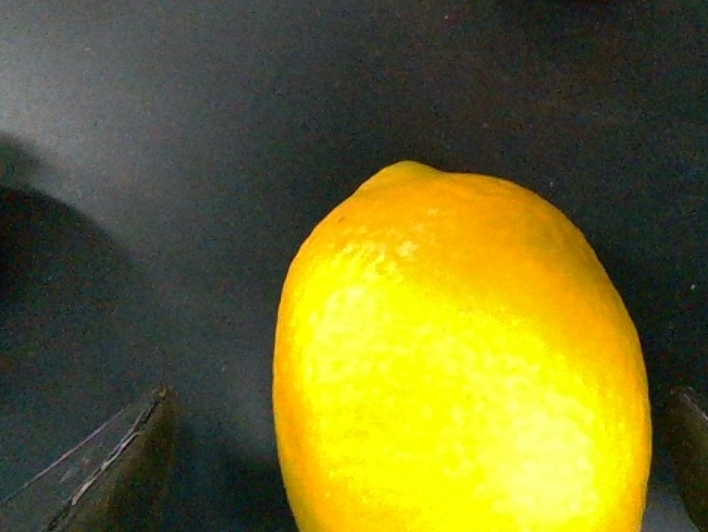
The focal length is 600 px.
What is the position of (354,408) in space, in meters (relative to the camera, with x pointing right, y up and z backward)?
(0.000, -0.020, -0.084)

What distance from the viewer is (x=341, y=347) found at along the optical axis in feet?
0.28

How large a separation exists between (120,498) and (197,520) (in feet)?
0.18

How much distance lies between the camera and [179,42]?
0.17 metres

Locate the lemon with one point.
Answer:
(463, 396)

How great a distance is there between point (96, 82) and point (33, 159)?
27 millimetres

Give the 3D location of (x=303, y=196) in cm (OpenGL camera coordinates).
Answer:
(-1.3, 1.8, -15.5)

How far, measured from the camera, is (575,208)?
0.15 meters

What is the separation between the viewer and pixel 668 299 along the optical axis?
5.77 inches

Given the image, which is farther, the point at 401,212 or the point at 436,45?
the point at 436,45

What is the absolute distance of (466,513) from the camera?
78 millimetres

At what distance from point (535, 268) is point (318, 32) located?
0.369 feet

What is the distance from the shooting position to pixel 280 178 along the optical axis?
0.515ft

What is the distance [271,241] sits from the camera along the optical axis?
15.2 centimetres

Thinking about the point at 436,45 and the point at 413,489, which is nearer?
the point at 413,489

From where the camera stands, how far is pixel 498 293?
8.5 cm

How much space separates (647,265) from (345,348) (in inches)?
3.92

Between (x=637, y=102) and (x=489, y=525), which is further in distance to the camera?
(x=637, y=102)
